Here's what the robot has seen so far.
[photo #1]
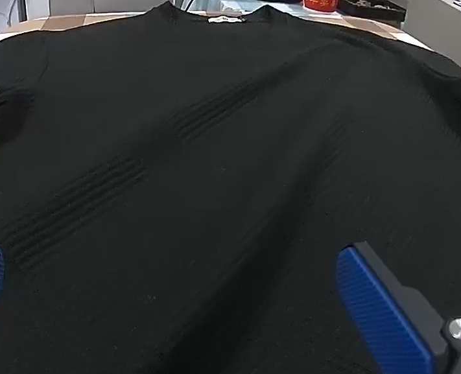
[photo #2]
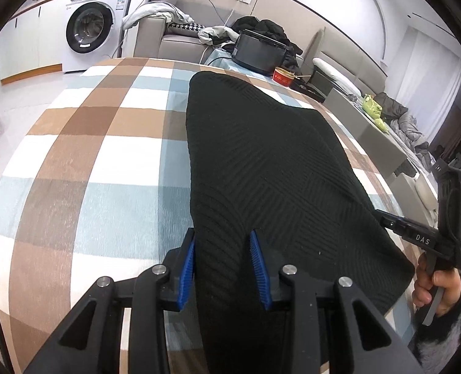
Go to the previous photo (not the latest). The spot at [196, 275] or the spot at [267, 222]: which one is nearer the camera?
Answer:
The spot at [196, 275]
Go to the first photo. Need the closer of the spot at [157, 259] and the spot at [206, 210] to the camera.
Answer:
The spot at [157, 259]
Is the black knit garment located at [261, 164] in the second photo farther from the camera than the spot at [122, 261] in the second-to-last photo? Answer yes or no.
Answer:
No
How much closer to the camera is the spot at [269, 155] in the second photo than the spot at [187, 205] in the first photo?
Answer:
11.7 cm
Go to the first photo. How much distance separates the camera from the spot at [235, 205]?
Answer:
31.9 cm
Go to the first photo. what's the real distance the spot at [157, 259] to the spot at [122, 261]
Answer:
2.4 cm
